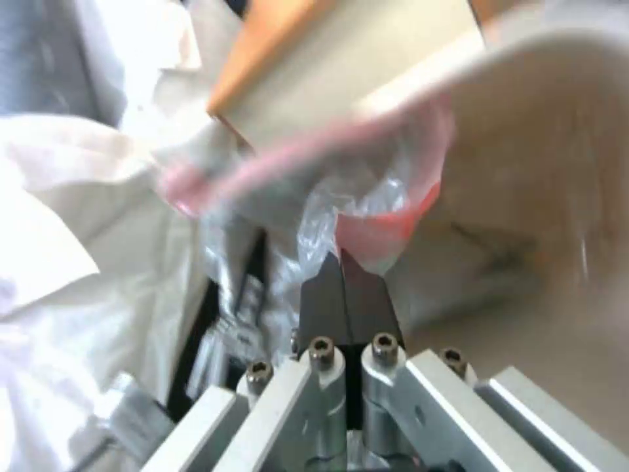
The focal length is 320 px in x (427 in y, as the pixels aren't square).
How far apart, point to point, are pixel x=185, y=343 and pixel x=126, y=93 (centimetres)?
38.7
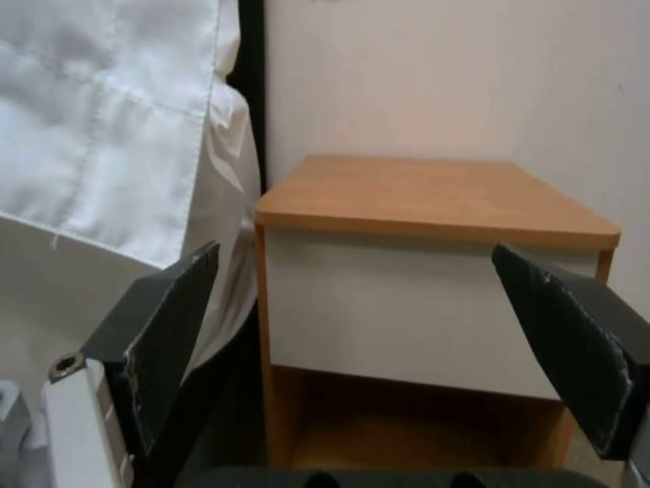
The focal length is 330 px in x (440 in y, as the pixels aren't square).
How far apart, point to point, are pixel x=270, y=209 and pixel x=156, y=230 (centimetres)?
25.2
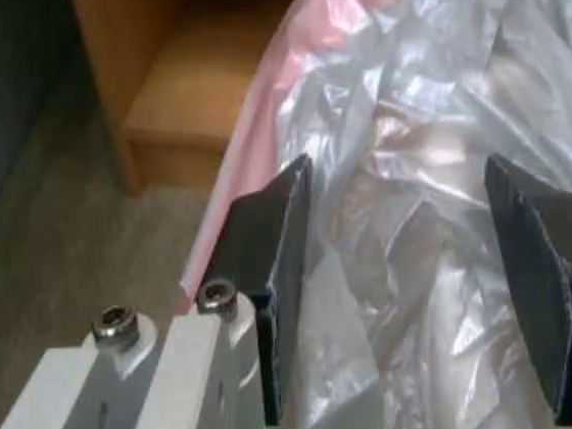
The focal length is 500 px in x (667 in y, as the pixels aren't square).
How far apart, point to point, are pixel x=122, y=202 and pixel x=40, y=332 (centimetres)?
11.4
